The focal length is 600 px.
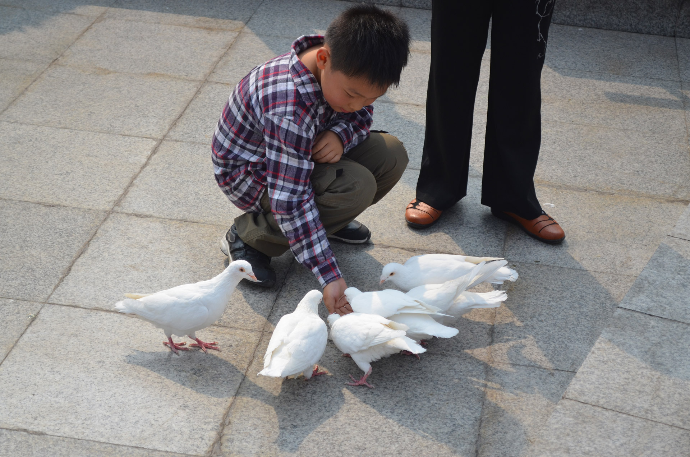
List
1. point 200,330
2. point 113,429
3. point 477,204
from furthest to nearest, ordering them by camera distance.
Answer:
point 477,204 > point 200,330 > point 113,429

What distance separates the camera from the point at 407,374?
282cm

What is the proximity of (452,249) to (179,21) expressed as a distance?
4272mm

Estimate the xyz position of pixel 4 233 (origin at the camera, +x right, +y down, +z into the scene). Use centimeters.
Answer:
(-202, 3, 358)

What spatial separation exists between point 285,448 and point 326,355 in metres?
0.57

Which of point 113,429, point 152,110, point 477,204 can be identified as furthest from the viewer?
point 152,110

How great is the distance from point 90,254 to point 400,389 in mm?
1945

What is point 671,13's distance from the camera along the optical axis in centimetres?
627

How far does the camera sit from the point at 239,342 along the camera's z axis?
2.97m

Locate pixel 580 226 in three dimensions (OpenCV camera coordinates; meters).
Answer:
(1.50, -0.01, 3.85)

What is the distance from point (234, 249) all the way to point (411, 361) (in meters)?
1.16

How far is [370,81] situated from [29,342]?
203 cm

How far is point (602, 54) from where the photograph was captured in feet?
19.7

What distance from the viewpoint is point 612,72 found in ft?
18.6

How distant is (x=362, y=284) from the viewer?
3387 millimetres

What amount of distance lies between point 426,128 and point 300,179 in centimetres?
121

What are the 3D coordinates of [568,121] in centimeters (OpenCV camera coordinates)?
(184, -88, 498)

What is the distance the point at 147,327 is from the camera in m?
3.05

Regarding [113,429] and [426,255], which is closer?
[113,429]

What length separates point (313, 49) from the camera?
2.98m

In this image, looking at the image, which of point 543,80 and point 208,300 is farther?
point 543,80

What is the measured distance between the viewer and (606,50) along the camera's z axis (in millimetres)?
6105

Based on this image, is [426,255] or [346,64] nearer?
[346,64]
